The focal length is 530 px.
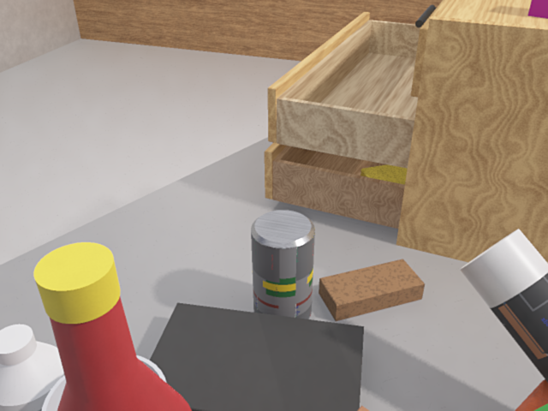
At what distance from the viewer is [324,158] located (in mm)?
894

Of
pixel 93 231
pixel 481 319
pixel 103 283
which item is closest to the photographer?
pixel 103 283

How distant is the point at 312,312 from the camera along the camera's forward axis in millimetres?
610

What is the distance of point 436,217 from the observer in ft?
2.197

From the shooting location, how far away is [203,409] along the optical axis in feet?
1.527

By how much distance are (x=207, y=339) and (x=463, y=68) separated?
15.41 inches

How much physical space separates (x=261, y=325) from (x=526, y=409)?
0.260m

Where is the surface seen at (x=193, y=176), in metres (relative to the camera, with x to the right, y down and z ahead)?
(-0.134, -0.047, 0.876)

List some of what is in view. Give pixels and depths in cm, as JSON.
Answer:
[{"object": "can", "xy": [282, 264], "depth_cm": 52.9}, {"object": "box", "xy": [370, 289], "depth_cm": 60.3}]

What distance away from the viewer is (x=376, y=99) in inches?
34.01

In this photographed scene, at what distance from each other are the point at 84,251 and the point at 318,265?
0.486 metres

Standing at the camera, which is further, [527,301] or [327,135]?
[327,135]

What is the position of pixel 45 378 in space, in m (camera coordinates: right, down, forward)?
(-0.178, 0.135, 0.414)

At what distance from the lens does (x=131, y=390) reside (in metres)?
0.237

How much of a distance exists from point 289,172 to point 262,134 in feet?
7.261

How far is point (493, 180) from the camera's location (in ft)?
2.018

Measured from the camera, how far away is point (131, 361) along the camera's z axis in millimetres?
235

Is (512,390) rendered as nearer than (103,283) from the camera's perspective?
No
